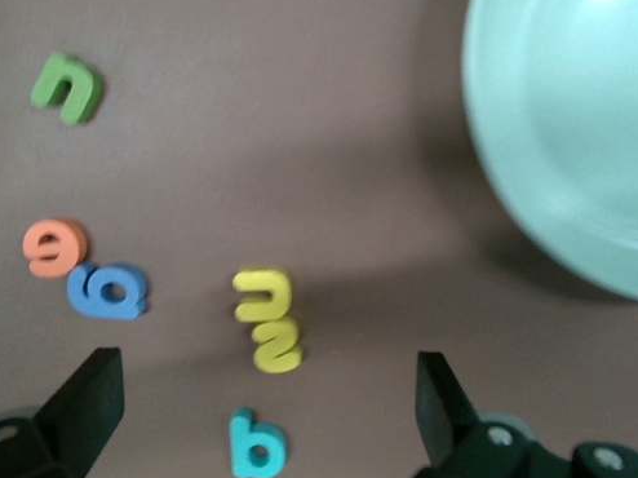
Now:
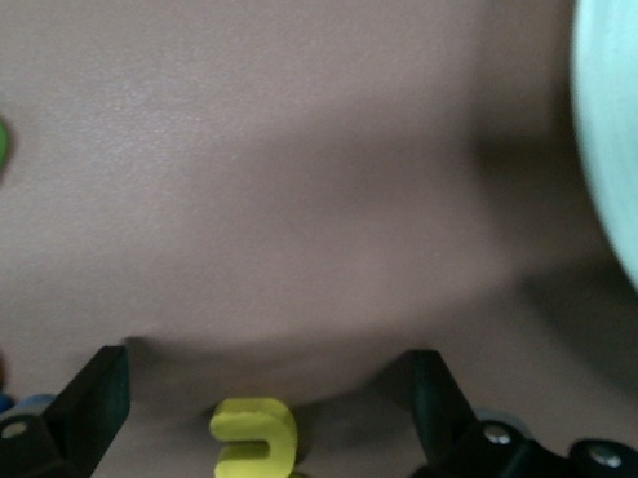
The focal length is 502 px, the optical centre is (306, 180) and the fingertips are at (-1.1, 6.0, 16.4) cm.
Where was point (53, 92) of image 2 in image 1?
[133, 53]
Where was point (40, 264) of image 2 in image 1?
[120, 173]
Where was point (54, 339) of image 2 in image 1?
[127, 225]
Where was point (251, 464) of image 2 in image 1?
[260, 306]
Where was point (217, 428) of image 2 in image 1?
[238, 281]
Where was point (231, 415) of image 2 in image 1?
[248, 273]
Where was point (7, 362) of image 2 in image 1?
[93, 240]
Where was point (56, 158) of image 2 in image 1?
[135, 100]
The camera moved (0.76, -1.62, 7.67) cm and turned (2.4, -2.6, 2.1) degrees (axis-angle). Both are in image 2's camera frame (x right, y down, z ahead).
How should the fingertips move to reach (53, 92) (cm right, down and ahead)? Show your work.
In image 1: (133, 53)
Lens distortion: small
Corrected for the turn = (133, 53) rotated by (-2.4, 2.6, -2.1) degrees = (156, 83)
Parallax in x = 156 - 53 = 103 px
Pixels from centre = 156 - 306 = -150 px
Depth = (focal length · move right - pixels from centre · move ahead) / parallax = (502 · 0.76 - (-150) · 7.67) / 103 = (381.52 - (-1150.5)) / 103 = 1532.02 / 103 = 14.9 cm
Right of the camera = (x - centre x) · depth / focal length = (53 - 306) · 14.9 / 502 = -7.5 cm
Down from the camera = (y - centre y) · depth / focal length = (92 - 180) · 14.9 / 502 = -2.6 cm
Offset = (right, down, depth) - fingertips = (-7.5, -2.6, 14.9) - (-1.1, 6.0, 16.4) = (-6.4, -8.6, -1.5) cm
Between the fingers? no
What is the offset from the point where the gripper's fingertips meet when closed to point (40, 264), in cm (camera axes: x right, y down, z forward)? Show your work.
In image 1: (120, 173)
Lens distortion: small
Corrected for the turn = (120, 173) rotated by (-2.4, 2.6, -2.1) degrees = (146, 200)
Parallax in x = 146 - 40 = 106 px
Pixels from centre = 146 - 306 = -160 px
Depth = (focal length · move right - pixels from centre · move ahead) / parallax = (502 · 0.76 - (-160) · 7.67) / 106 = (381.52 - (-1227.2)) / 106 = 1608.72 / 106 = 15.2 cm
Right of the camera = (x - centre x) · depth / focal length = (40 - 306) · 15.2 / 502 = -8.1 cm
Down from the camera = (y - centre y) · depth / focal length = (264 - 180) · 15.2 / 502 = 2.5 cm
Offset = (right, down, depth) - fingertips = (-8.1, 2.5, 15.2) - (-1.1, 6.0, 16.4) = (-7.0, -3.5, -1.2) cm
Between the fingers? no
